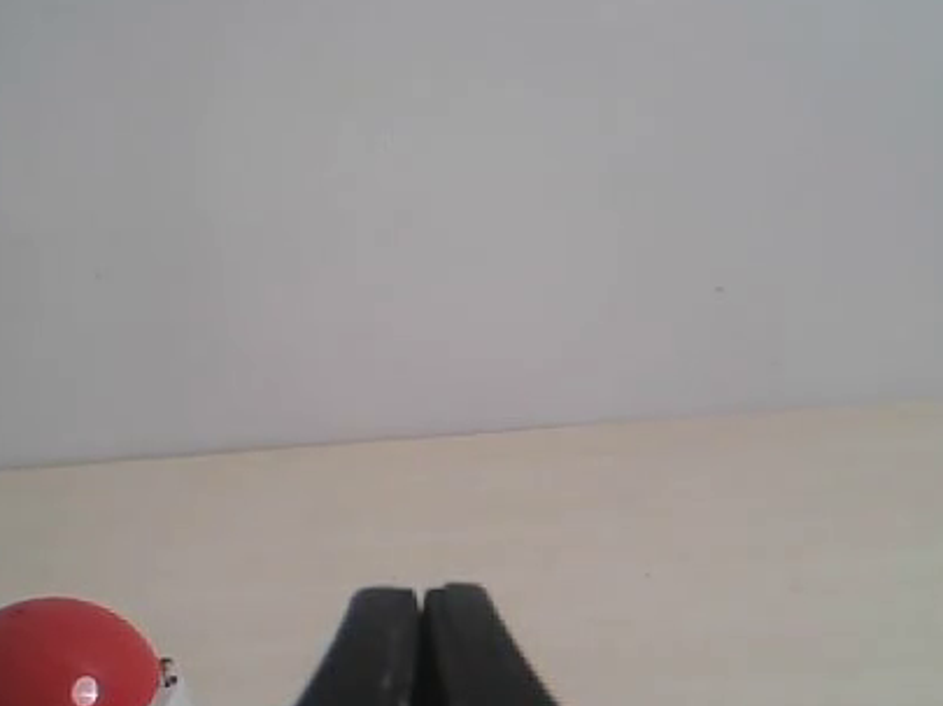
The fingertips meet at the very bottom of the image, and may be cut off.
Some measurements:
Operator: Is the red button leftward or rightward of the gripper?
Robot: left
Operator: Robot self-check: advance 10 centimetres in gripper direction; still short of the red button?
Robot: Yep
